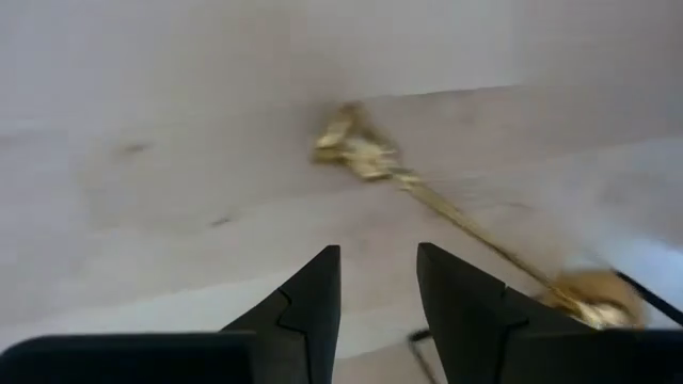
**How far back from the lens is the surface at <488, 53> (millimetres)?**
Approximately 167 millimetres.

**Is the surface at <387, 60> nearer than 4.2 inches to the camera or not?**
No.

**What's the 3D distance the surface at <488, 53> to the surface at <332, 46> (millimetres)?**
Approximately 78 millimetres.

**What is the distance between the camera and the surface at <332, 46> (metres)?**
Approximately 0.149 metres.

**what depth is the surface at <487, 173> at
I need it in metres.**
Approximately 0.204 metres.

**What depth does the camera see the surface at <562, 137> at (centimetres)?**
Approximately 20.5 centimetres.

